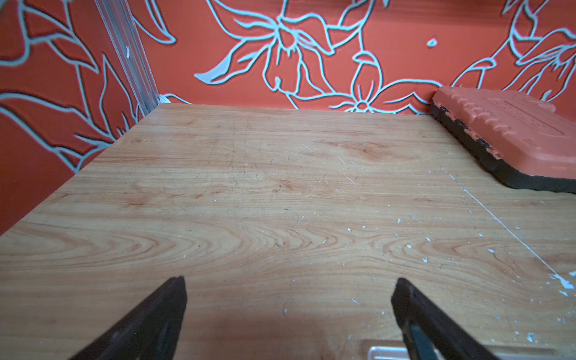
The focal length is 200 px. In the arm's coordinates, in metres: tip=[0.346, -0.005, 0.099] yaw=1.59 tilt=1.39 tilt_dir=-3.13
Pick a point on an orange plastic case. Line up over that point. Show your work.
Orange plastic case: pixel (508, 128)
Where the gripper would land: (288, 348)
Error right in the image ≈ 0.331 m
Error up in the image ≈ 0.235 m
Image right, in the arm's axes = (cos(yaw), sin(yaw)) = (cos(1.59), sin(1.59)) = (-0.019, 1.000)
Image up, in the arm's axes = (-sin(yaw), cos(yaw)) = (-1.000, -0.019)
Move = error right * image right + error up * image up = 0.331 * (-0.019, 1.000) + 0.235 * (-1.000, -0.019) = (-0.241, 0.327) m
Target = tip + move = (0.346, -0.005) + (-0.241, 0.327) = (0.105, 0.322) m
Distance to move = sqrt((-0.241)^2 + 0.327^2) = 0.406 m
Lined up to begin with (within 0.02 m)? 0.406 >= 0.02, so no
